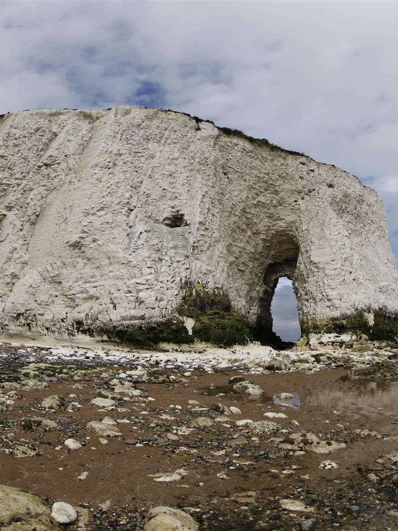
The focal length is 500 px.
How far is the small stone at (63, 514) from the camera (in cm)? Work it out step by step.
Edge pixels: (50, 513), (77, 513)
True size ≈ 20.7 cm
Size in pixels = 77 − 50 = 27 px
Distance = focal length × true size ÷ size in pixels = 500 × 20.7 ÷ 27 = 383.3 cm
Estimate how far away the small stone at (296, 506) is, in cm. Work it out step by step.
Edge pixels: (278, 504), (313, 508)
True size ≈ 29.7 cm
Size in pixels = √((313 − 278)² + (508 − 504)²) = 35 px
Distance = focal length × true size ÷ size in pixels = 500 × 29.7 ÷ 35 = 424.3 cm
